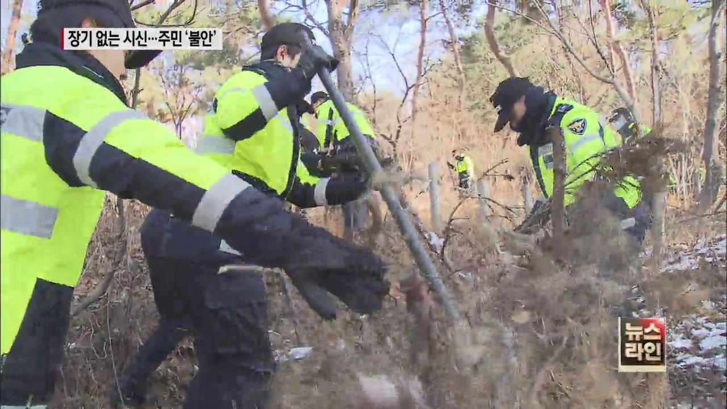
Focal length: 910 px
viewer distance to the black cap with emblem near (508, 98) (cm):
345.8
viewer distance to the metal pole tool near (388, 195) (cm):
278.6
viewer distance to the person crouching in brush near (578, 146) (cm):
324.7
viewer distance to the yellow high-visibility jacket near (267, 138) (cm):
312.4
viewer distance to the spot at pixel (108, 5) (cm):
252.4
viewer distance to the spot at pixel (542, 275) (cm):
265.7
